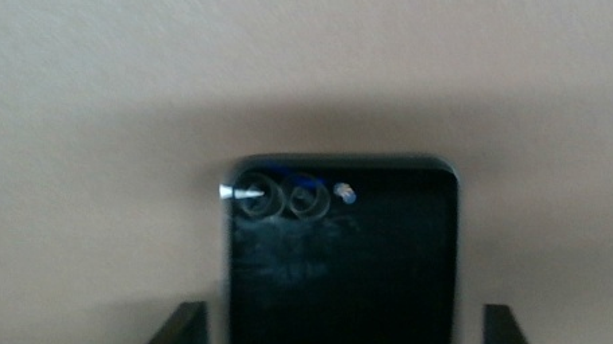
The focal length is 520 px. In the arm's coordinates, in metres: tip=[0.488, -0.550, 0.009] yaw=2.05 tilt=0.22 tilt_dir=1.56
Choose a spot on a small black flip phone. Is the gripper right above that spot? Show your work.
Small black flip phone: pixel (342, 286)
Going straight down, the gripper lands at: (345, 321)
Gap right in the image ≈ -0.002 m
Gap up in the image ≈ 0.017 m
Image right, in the arm's axes = (cos(yaw), sin(yaw)) = (cos(2.05), sin(2.05)) = (-0.461, 0.887)
Image up, in the arm's axes = (-sin(yaw), cos(yaw)) = (-0.887, -0.461)
Move = gap right × image right + gap up × image up = -0.002 × (-0.461, 0.887) + 0.017 × (-0.887, -0.461) = (-0.014, -0.010) m
Target = tip + move = (0.488, -0.550) + (-0.014, -0.010) = (0.474, -0.560) m
Distance to move = √((-0.014)² + (-0.010)²) = 0.017 m
Lined up (within 0.02 m)? 0.017 < 0.02, so yes
